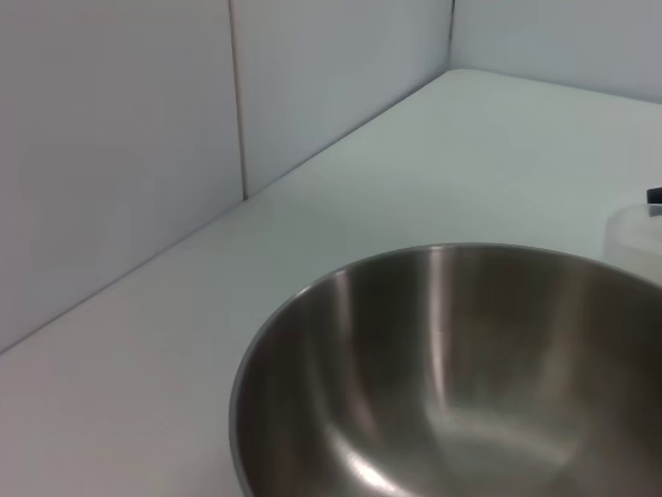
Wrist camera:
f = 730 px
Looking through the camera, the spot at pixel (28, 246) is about 43.8 cm away.
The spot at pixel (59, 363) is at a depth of 44.0 cm.
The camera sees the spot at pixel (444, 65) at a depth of 87.9 cm.
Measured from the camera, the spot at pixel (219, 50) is 52.4 cm away.
